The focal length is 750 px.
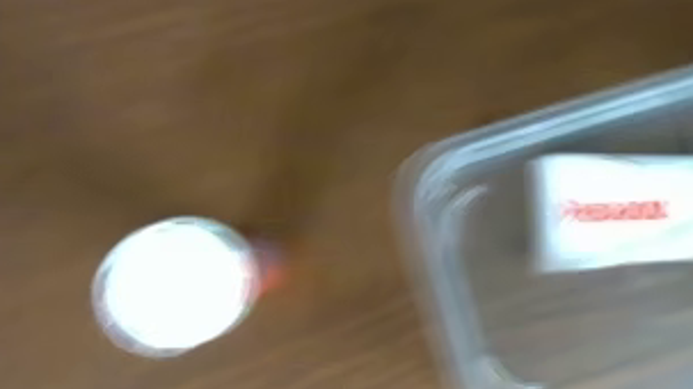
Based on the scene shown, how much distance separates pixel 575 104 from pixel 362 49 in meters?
0.103

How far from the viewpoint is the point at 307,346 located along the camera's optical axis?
1.135 ft

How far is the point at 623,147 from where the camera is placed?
344 millimetres

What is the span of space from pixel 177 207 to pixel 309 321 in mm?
78

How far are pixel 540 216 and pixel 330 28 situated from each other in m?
0.129

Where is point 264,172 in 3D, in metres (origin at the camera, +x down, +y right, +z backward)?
(-0.009, -0.035, -0.352)

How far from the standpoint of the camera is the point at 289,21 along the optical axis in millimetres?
355

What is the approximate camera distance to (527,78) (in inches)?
13.69

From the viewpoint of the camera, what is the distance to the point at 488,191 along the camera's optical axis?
1.134 ft

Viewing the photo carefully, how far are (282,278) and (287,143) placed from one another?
61 mm

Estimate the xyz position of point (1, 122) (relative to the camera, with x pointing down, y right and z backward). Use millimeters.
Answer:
(-30, -146, -358)

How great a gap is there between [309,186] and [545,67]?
124 mm

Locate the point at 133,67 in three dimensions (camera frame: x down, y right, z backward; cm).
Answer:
(-5.5, -9.1, -35.7)

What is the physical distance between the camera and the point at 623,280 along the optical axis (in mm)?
340

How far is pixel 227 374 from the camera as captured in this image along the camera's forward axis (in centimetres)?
34.7

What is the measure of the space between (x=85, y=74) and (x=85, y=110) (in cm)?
1.6

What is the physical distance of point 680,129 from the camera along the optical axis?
34.3 centimetres

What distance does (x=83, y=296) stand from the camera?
352 millimetres
